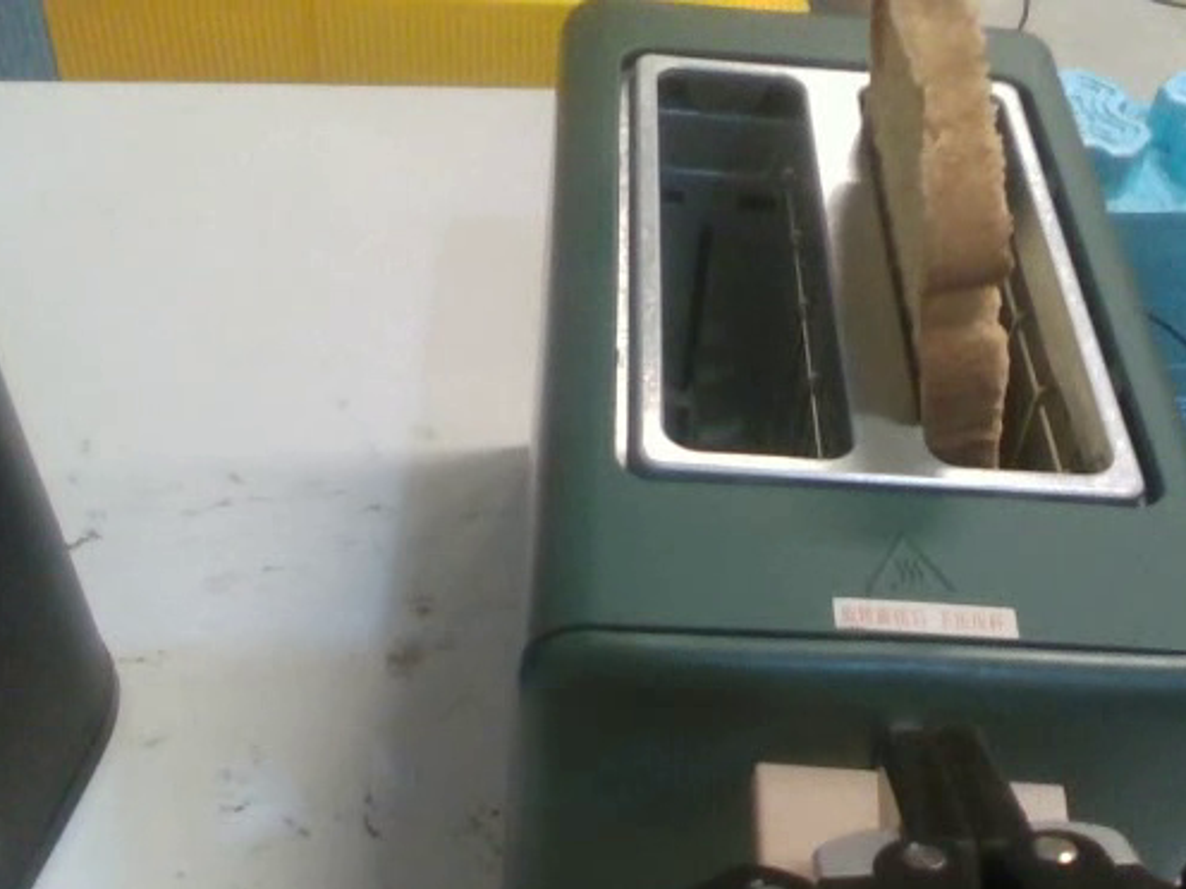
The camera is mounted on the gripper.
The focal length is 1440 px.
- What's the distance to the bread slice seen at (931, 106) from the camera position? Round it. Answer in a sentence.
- The depth of the bread slice seen at (931, 106) is 25 cm.
